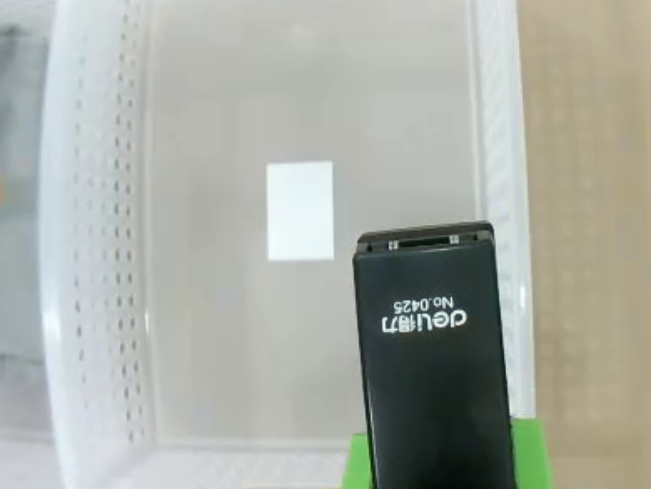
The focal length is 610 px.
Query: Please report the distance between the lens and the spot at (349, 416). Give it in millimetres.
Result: 306 mm.
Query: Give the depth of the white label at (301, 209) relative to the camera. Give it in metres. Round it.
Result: 0.32 m.
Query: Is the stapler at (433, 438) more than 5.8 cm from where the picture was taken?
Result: Yes.
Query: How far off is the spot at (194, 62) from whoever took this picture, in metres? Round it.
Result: 0.33 m.
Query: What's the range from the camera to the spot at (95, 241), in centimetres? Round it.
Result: 30 cm.
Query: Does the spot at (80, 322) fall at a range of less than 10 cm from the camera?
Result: No.
